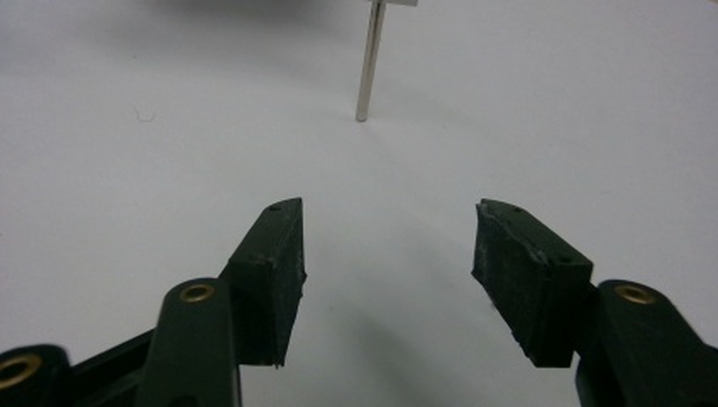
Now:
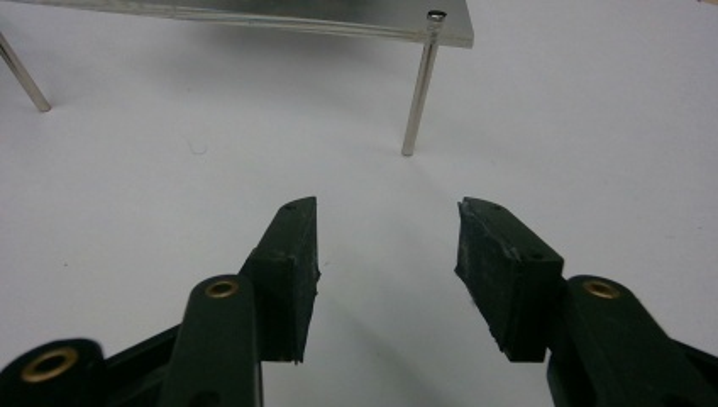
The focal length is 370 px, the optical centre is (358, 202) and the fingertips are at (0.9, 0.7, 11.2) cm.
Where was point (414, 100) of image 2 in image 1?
[364, 64]
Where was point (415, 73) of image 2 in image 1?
[364, 36]
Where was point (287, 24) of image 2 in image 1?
out of view
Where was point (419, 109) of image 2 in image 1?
[370, 73]
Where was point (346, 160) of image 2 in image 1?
[300, 127]
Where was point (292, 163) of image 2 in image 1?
[246, 131]
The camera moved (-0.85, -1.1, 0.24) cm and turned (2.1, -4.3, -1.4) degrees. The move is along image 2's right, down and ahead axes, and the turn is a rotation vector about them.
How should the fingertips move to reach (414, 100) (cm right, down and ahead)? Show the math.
Match in image 1: (364, 64)
Lens distortion: small
Corrected for the turn = (364, 64) rotated by (-2.1, 4.3, 1.4) degrees = (395, 79)
Disparity in y = 79 - 100 = -21 px
Pixels from centre = 79 - 202 = -123 px
Depth = (focal length * move down - pixels from centre * move ahead) / disparity = (370 * (-1.1) - (-123) * 0.24) / (-21) = (-407 - (-29.52)) / (-21) = -377.48 / (-21) = 18.0 cm
Right of the camera = (x - centre x) * depth / focal length = (414 - 358) * 18.0 / 370 = 2.7 cm
Down from the camera = (y - centre y) * depth / focal length = (100 - 202) * 18.0 / 370 = -5.0 cm
From the fingertips = (right, down, depth) - fingertips = (2.7, -5.0, 18.0) - (0.9, 0.7, 11.2) = (1.8, -5.7, 6.8) cm
Is that point where the fingertips would close? no
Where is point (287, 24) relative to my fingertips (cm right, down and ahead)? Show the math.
Match in image 1: out of view, so can't triangulate
Depth by eye ≈ 14.5 cm
Right of the camera = (x - centre x) * depth / focal length = (287 - 358) * 14.5 / 370 = -2.8 cm
Down from the camera = (y - centre y) * depth / focal length = (24 - 202) * 14.5 / 370 = -7.0 cm
From the fingertips = (right, down, depth) - fingertips = (-2.8, -7.0, 14.5) - (0.9, 0.7, 11.2) = (-3.7, -7.7, 3.3) cm
Is that point where the fingertips would close? no
